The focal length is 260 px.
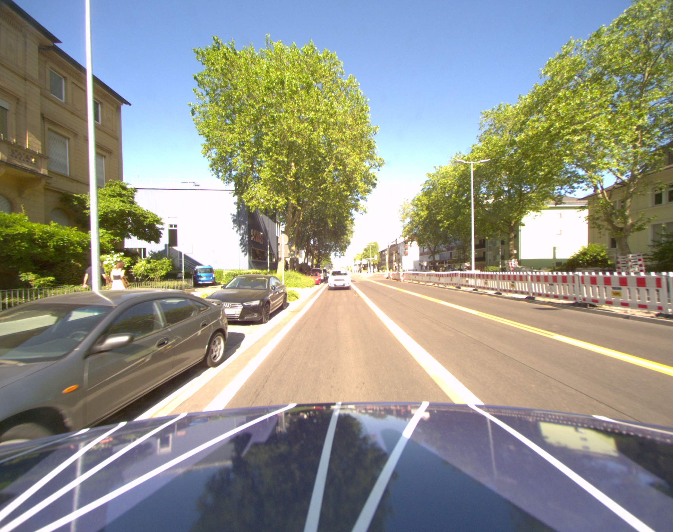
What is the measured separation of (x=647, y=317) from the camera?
6620 millimetres

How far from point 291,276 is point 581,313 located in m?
19.2

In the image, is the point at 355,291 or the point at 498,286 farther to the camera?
the point at 355,291

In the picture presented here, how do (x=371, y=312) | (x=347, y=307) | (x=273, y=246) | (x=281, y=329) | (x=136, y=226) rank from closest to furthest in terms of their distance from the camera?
(x=281, y=329), (x=371, y=312), (x=347, y=307), (x=136, y=226), (x=273, y=246)

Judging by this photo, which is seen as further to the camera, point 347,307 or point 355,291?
point 355,291

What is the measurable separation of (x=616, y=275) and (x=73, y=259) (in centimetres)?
3524

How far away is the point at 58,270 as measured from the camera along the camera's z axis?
9.97 m

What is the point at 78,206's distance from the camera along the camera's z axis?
12.7 m

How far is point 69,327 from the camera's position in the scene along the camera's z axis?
2529 millimetres

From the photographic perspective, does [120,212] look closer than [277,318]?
No

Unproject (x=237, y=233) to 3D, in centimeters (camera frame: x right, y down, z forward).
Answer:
(-1310, -425, 3473)

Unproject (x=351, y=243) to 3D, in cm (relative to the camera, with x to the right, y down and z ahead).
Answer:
(428, -603, 7007)

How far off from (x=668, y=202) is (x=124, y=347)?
126ft

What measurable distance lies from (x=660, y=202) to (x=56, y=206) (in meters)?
44.2

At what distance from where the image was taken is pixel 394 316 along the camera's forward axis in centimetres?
903

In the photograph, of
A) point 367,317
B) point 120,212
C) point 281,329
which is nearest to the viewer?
point 281,329

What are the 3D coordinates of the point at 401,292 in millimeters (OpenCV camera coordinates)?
(4485, 1812, 17570)

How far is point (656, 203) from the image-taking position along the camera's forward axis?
24.2 metres

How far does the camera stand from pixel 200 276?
21724 millimetres

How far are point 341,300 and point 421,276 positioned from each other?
539 inches

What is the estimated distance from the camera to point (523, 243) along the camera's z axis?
42.8 m

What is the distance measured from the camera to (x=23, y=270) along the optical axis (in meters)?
9.13

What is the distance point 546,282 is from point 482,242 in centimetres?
5333
